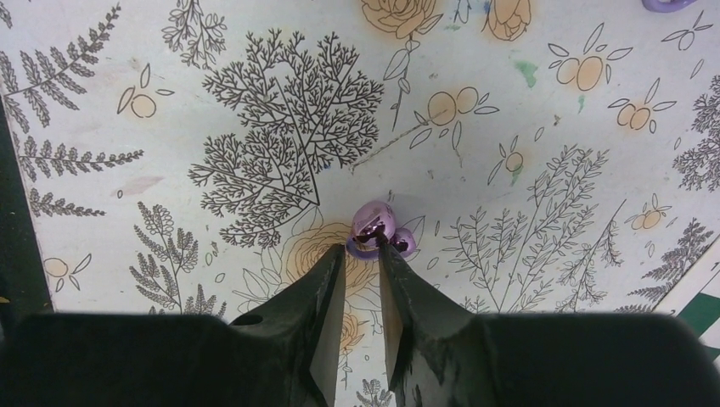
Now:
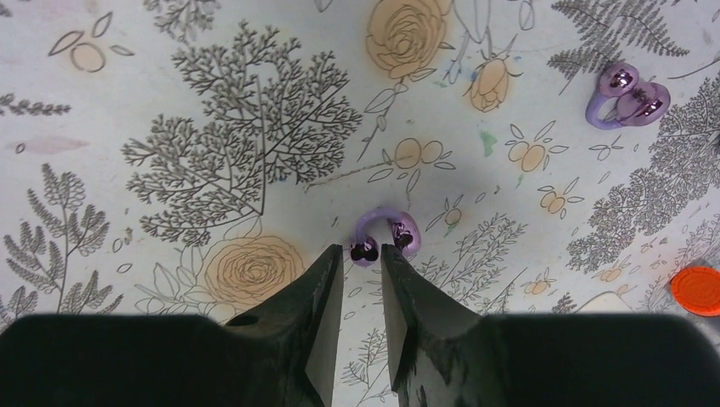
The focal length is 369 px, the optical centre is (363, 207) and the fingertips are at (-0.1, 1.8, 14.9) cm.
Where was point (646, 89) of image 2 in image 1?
out of view
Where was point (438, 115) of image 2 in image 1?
[461, 60]
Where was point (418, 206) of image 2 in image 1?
[470, 160]
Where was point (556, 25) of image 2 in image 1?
out of view
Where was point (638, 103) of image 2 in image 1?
out of view
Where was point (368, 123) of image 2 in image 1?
[391, 90]
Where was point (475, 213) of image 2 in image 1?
[538, 152]
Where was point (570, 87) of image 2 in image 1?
out of view
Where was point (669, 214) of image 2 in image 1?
out of view
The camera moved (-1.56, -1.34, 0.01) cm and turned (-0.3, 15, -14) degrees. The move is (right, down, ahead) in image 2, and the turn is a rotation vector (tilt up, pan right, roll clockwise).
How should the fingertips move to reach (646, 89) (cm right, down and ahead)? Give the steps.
Match in image 1: out of view, so can't triangulate
Estimated depth ≈ 15.0 cm
Right of the camera ≈ 11.7 cm
Down from the camera ≈ -4.9 cm
Offset = (right, down, depth) - fingertips = (11.7, -4.9, 15.0) - (-0.1, 1.8, 14.9) = (11.8, -6.7, 0.1) cm
If I closed now, would that point be between the fingertips? no
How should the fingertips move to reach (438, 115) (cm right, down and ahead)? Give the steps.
Match in image 1: (461, 60)
Lens distortion: small
With the camera's turn undone = (461, 60) rotated by (0.3, -15, 14) degrees = (394, 80)
Parallax in x = 394 - 438 = -44 px
Pixels from centre = 394 - 363 = 31 px
Depth = (focal length × move right - pixels from centre × move ahead) / parallax = (369 × (-1.56) - 31 × 0.01) / (-44) = (-575.64 - 0.31) / (-44) = -575.95 / (-44) = 13.1 cm
Right of the camera = (x - centre x) × depth / focal length = (438 - 363) × 13.1 / 369 = 2.7 cm
Down from the camera = (y - centre y) × depth / focal length = (115 - 207) × 13.1 / 369 = -3.3 cm
Offset = (right, down, depth) - fingertips = (2.7, -3.3, 13.1) - (-0.1, 1.8, 14.9) = (2.8, -5.1, -1.8) cm
If I closed now, would that point be between the fingertips? no
